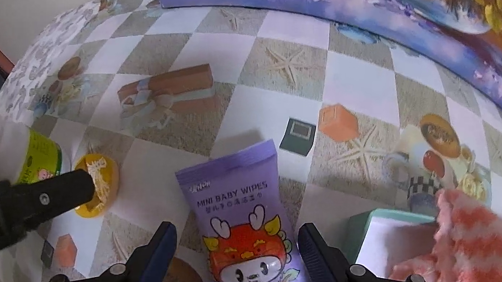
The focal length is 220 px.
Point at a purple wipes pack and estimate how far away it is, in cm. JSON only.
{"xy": [256, 264], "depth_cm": 10.9}
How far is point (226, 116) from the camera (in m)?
0.157
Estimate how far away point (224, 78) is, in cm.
16.8
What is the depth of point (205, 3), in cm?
20.6
